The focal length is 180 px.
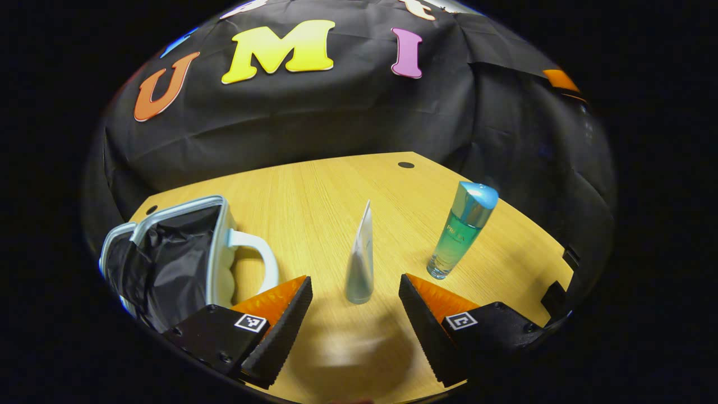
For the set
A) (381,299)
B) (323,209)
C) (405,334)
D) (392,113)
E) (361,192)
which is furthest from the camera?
(392,113)

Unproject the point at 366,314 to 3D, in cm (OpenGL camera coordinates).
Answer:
(0.8, -12.4, -14.5)

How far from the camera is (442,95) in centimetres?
52.5

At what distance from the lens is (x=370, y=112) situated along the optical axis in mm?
506

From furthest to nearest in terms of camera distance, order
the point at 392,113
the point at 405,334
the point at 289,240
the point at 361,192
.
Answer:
the point at 392,113
the point at 361,192
the point at 289,240
the point at 405,334

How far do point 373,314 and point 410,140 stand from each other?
2.115 feet

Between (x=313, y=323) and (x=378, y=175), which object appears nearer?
(x=313, y=323)

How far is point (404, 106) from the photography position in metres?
0.522

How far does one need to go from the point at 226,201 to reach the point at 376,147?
20.34 inches

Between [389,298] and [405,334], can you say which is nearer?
[405,334]

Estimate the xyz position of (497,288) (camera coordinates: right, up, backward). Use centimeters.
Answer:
(18.2, -12.6, -15.3)

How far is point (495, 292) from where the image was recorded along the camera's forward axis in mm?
149

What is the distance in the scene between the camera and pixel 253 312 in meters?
0.071

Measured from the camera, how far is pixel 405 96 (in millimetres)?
497

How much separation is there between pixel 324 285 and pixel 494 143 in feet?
2.560

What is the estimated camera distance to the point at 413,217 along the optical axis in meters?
0.288

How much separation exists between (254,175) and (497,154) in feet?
2.898

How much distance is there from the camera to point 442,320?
67mm

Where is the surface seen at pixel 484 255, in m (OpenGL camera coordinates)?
(0.190, -0.087, -0.208)

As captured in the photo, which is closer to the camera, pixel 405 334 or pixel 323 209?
pixel 405 334

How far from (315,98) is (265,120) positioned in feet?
0.532

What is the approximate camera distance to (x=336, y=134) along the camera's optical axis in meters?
0.518

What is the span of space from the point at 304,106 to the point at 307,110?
0.73 inches
